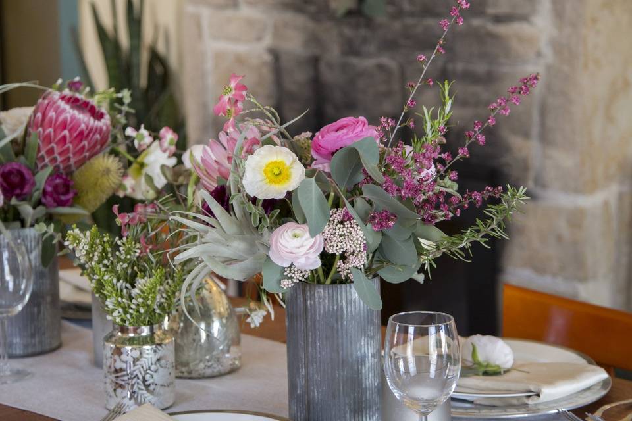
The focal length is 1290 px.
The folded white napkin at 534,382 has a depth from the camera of 1.7 m.
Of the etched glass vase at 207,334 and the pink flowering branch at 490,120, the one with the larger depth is the etched glass vase.
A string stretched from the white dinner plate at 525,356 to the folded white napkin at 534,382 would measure 0.2 m.
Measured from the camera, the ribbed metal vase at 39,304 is 2.0 m away.
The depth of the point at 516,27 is 2.9 m.
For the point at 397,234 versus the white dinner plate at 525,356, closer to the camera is the point at 397,234.
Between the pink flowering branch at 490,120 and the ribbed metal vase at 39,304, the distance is 0.8 m.
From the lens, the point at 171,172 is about 1.9 m away.
